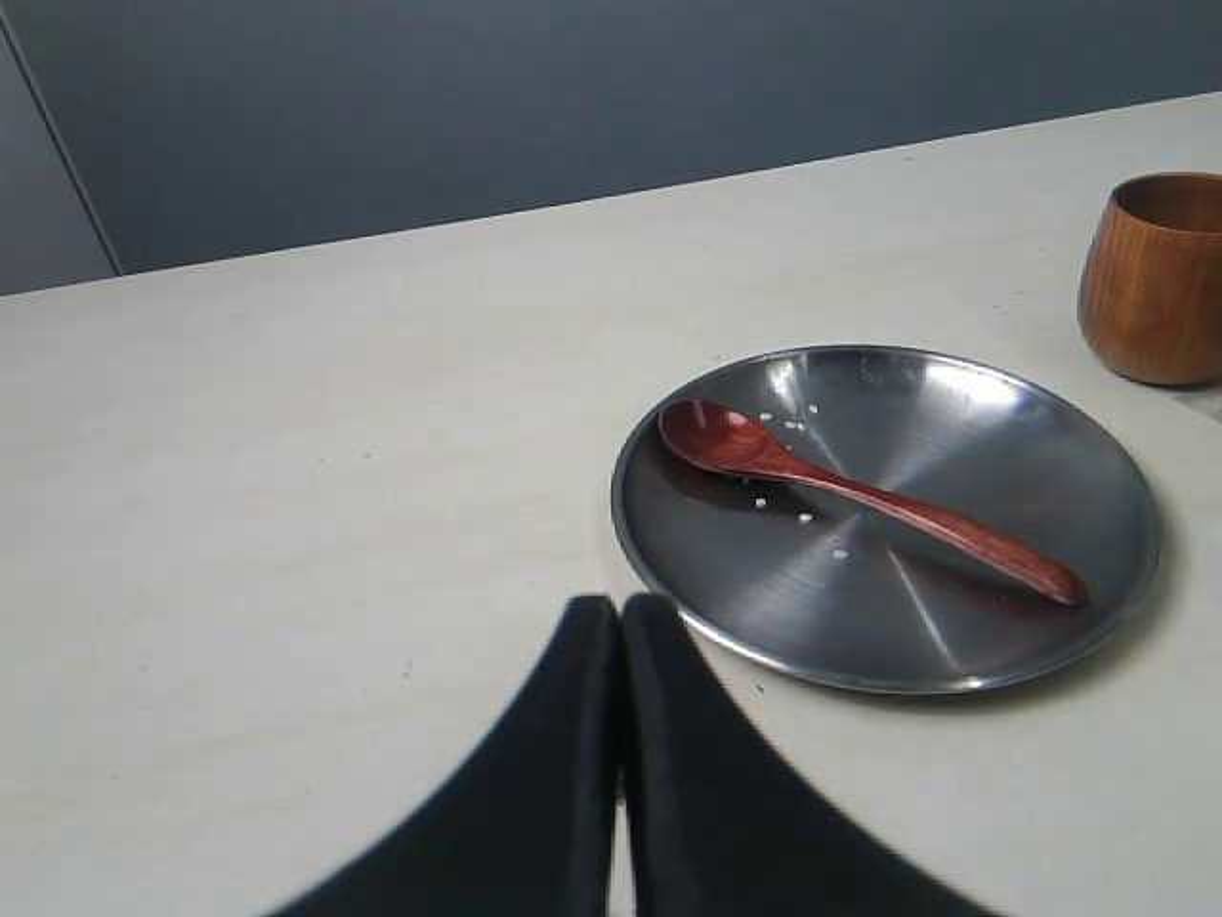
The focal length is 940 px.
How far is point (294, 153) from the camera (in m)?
0.923
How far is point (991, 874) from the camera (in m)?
0.256
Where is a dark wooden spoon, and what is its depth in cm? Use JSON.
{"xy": [715, 438], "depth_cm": 40.5}
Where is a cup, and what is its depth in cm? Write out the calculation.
Position in the image: (1152, 277)
Endpoints: (1150, 176), (1150, 383)
Apparent size = 383 - 176 = 207 px
Physical size ≈ 9.3 cm
Distance from the camera = focal length · physical size / apparent size = 940 · 9.3 / 207 = 42.2 cm
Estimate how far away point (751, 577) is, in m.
0.350
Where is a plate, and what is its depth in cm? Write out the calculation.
Position in the image: (812, 583)
Endpoints: (613, 519), (1159, 519)
Apparent size = 1159 - 613 = 546 px
Physical size ≈ 19.9 cm
Distance from the camera = focal length · physical size / apparent size = 940 · 19.9 / 546 = 34.3 cm
